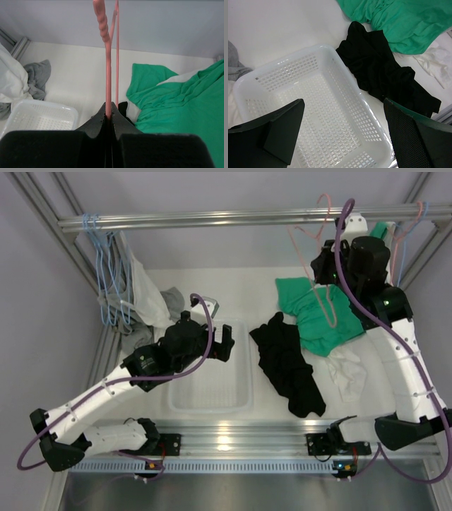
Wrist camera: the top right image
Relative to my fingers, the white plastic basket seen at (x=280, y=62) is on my left.
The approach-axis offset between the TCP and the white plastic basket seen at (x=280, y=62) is 18 cm.
